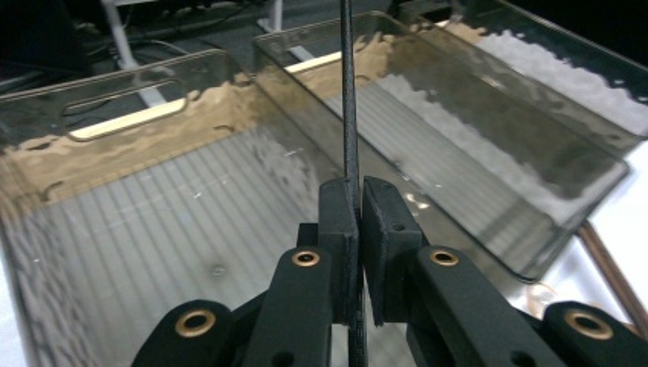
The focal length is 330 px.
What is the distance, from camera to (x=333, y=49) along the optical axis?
33.9 cm

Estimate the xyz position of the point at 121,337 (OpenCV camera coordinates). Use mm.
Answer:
(-115, 87, 187)

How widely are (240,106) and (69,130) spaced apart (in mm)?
119

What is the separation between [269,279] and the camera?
22.0cm

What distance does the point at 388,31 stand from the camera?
349mm

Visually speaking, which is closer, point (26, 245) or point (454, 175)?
point (26, 245)

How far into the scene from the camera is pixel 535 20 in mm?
403

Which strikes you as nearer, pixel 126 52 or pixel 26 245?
pixel 26 245

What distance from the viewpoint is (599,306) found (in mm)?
244

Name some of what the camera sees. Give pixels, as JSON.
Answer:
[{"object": "chopstick", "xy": [347, 107]}]

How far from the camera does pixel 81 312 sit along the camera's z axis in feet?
0.623

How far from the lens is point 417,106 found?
35.7 cm

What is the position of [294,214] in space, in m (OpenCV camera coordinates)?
(-0.023, 0.024, 0.254)

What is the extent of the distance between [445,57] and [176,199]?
0.267 m

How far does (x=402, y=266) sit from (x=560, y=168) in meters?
0.259

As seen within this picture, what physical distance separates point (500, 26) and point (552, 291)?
13.72 inches

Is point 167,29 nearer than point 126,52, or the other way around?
point 126,52

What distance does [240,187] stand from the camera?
263 mm
